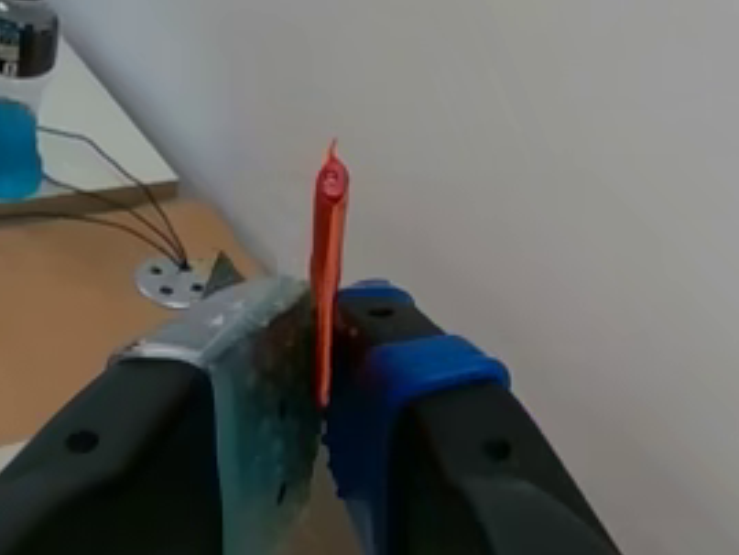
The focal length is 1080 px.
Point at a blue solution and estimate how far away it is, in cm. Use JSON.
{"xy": [4, 163], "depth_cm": 102.5}
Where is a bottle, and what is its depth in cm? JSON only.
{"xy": [15, 26], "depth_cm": 91.8}
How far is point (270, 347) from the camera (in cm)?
11.4
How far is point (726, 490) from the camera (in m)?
0.710
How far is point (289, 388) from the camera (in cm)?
12.1
